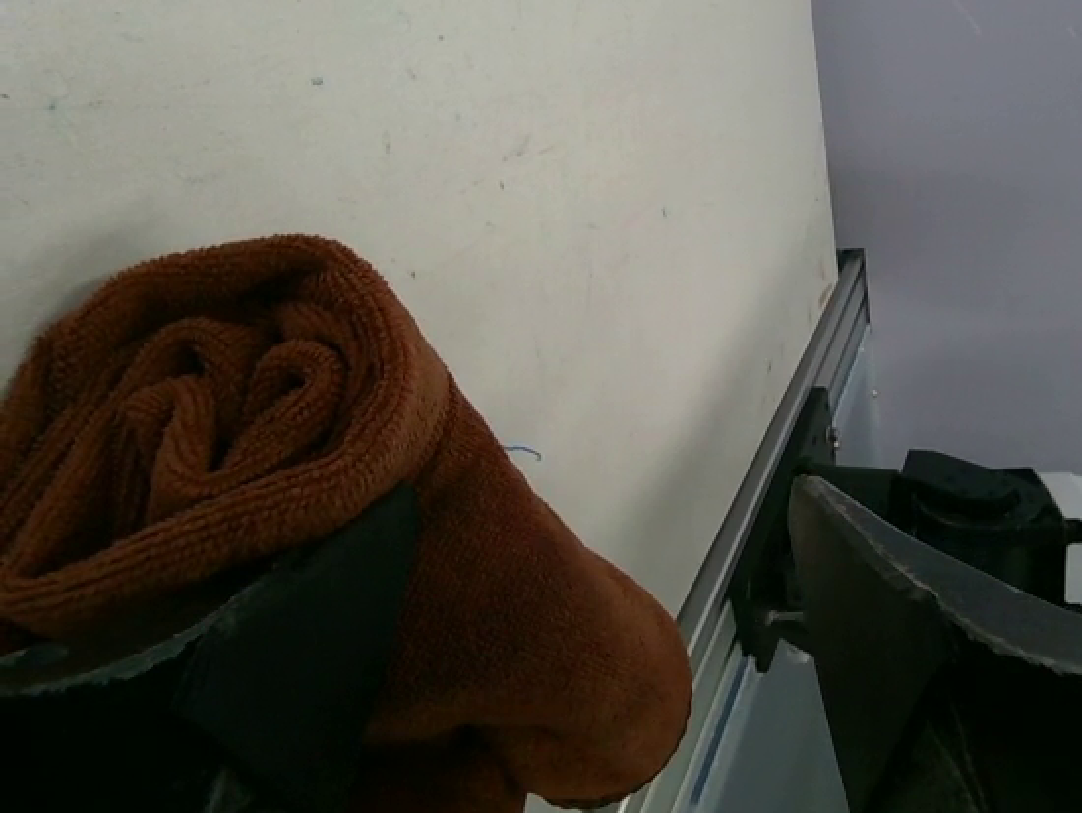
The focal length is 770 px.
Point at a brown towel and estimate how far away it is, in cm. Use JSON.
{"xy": [221, 408], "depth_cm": 11.4}
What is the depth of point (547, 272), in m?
0.24
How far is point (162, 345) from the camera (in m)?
0.12
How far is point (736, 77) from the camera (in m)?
0.39
